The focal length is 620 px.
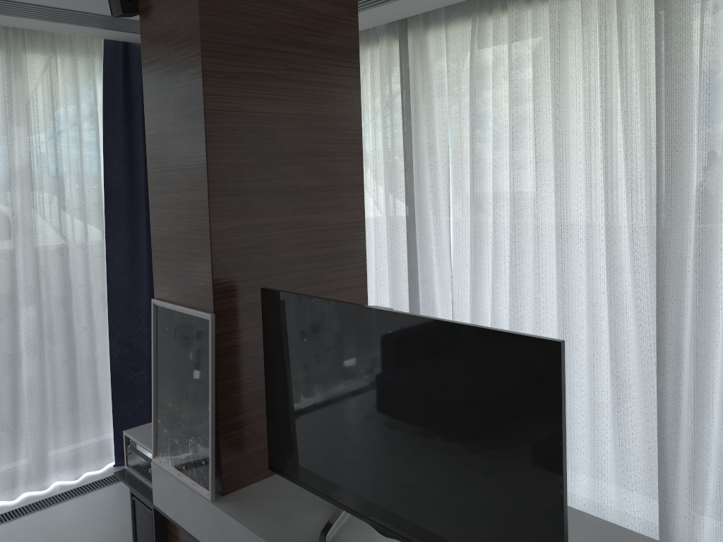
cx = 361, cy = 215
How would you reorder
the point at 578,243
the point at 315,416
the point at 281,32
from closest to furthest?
the point at 315,416 → the point at 281,32 → the point at 578,243

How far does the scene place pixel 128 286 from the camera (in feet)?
12.5

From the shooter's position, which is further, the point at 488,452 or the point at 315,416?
the point at 315,416

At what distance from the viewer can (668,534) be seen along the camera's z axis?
8.61ft

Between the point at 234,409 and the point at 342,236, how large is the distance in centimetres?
85

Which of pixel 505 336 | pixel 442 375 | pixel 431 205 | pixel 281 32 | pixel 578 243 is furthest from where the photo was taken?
pixel 431 205

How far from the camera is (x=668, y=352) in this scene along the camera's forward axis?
2574mm

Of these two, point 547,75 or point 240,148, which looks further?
point 547,75

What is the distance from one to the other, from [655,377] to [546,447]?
140 centimetres

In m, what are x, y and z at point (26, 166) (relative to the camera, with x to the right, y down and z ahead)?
(-1.83, -0.27, 3.41)

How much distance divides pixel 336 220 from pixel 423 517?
1286 mm

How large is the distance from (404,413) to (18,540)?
2353 millimetres

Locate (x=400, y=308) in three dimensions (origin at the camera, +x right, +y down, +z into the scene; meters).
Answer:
(0.23, 0.56, 3.71)

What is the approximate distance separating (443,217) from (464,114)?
0.57m

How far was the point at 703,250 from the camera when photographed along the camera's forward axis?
2401 mm

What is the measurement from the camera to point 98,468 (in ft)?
12.1

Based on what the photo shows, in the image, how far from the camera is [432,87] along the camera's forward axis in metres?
3.45

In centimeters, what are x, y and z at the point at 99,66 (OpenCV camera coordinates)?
(-154, -88, 368)

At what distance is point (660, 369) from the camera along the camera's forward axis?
102 inches

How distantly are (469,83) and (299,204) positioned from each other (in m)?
1.25

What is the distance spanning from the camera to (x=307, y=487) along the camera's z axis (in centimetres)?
221

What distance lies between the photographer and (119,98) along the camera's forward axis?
3.72m

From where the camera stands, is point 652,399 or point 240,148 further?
point 652,399
